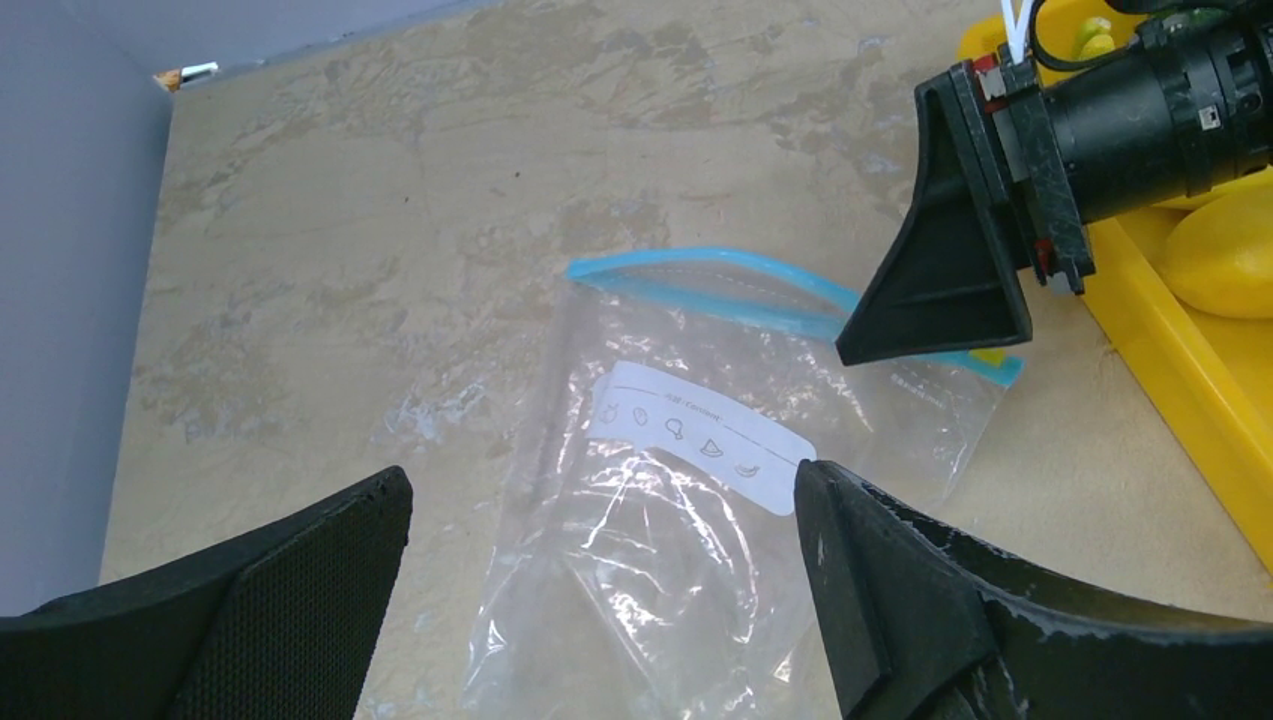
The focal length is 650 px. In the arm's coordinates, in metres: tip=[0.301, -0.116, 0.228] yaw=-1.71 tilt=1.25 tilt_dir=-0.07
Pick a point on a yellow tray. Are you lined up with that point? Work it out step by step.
Yellow tray: pixel (1185, 405)
Spot straight below the gripper: (703, 567)
Error right in the image ≈ 0.230 m
Error up in the image ≈ 0.064 m
Image right, in the arm's axes = (cos(yaw), sin(yaw)) = (cos(-1.71), sin(-1.71)) = (-0.139, -0.990)
Image up, in the arm's axes = (-sin(yaw), cos(yaw)) = (0.990, -0.139)
Move = error right × image right + error up × image up = 0.230 × (-0.139, -0.990) + 0.064 × (0.990, -0.139) = (0.031, -0.237) m
Target = tip + move = (0.301, -0.116) + (0.031, -0.237) = (0.332, -0.353) m
Length of the move = √(0.031² + (-0.237)²) = 0.239 m
Lined up (within 0.02 m)? 0.239 ≥ 0.02, so no
